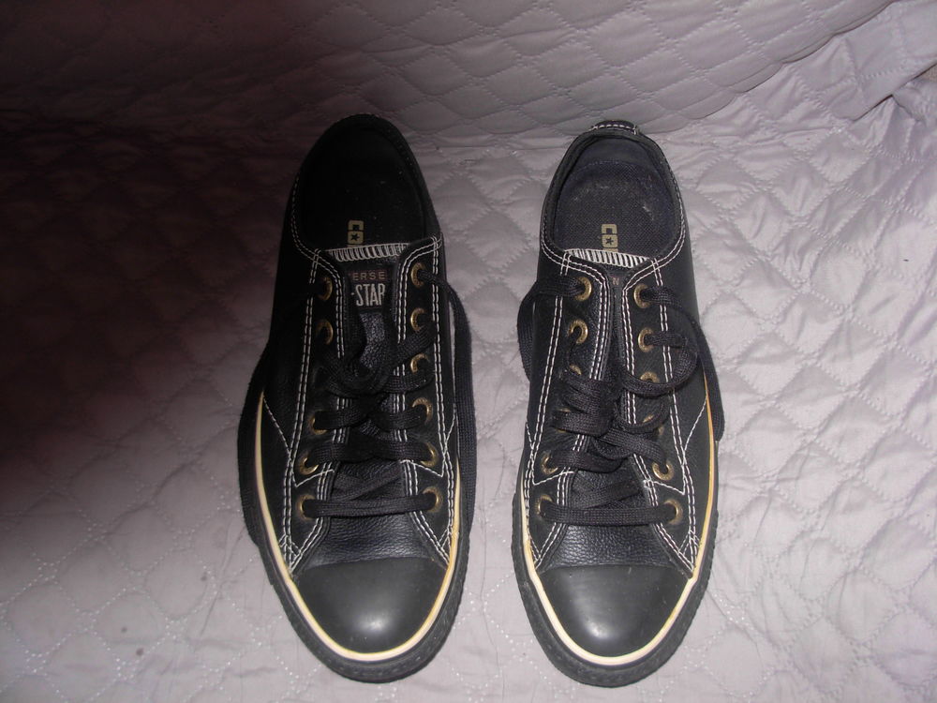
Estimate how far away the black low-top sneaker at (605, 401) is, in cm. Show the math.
Opposite edges: (630, 122), (609, 686)
Physical size parallel to the image plane ~ 28.9 cm
Size in pixels = sqrt((630 - 609)**2 + (686 - 122)**2) = 564 px
Focal length ~ 1030 px
Distance from the camera = focal length * physical size / size in pixels = 1030 * 28.9 / 564 = 52.8 cm
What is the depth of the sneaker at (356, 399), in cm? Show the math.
Opposite edges: (359, 113), (359, 681)
Physical size parallel to the image plane ~ 29.1 cm
Size in pixels = 681 - 113 = 568 px
Distance from the camera = focal length * physical size / size in pixels = 1030 * 29.1 / 568 = 52.8 cm
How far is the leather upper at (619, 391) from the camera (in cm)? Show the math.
Opposite edges: (619, 120), (619, 665)
Physical size parallel to the image plane ~ 27.9 cm
Size in pixels = 665 - 120 = 545 px
Distance from the camera = focal length * physical size / size in pixels = 1030 * 27.9 / 545 = 52.7 cm
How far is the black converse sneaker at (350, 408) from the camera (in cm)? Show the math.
Opposite edges: (343, 118), (382, 561)
Physical size parallel to the image plane ~ 22.8 cm
Size in pixels = sqrt((382 - 343)**2 + (561 - 118)**2) = 445 px
Distance from the camera = focal length * physical size / size in pixels = 1030 * 22.8 / 445 = 52.8 cm
